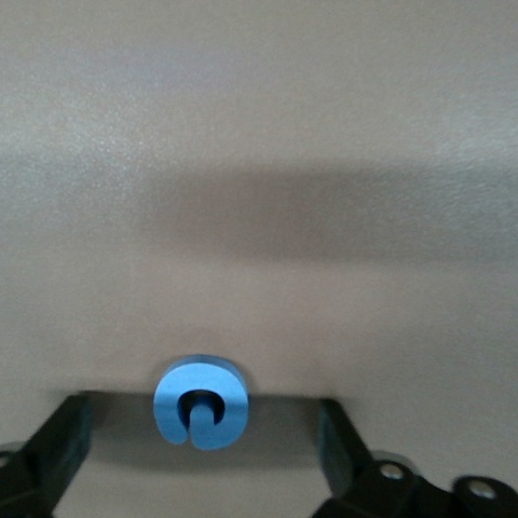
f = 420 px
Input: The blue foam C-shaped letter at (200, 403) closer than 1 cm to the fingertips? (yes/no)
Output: No.
